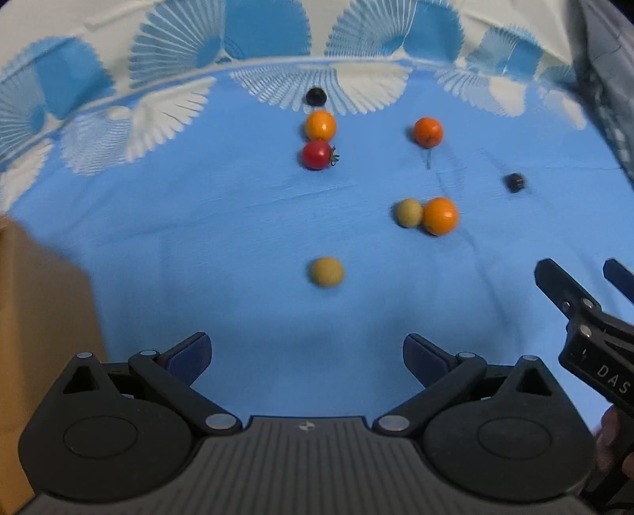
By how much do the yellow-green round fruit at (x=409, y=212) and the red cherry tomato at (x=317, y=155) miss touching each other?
Approximately 0.08 m.
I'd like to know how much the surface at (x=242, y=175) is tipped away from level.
Approximately 0 deg.
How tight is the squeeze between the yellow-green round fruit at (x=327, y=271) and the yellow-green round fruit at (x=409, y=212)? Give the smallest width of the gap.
Approximately 0.08 m.
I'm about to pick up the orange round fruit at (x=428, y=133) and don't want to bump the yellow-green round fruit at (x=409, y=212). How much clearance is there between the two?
Approximately 0.09 m.
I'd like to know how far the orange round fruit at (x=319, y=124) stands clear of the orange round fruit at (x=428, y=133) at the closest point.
Approximately 0.10 m.
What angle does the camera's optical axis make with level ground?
Approximately 68 deg.
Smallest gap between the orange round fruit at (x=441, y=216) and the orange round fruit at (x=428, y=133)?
Approximately 0.09 m.
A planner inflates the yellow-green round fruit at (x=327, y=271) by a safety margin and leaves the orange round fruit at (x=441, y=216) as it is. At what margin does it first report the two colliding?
Approximately 0.10 m.
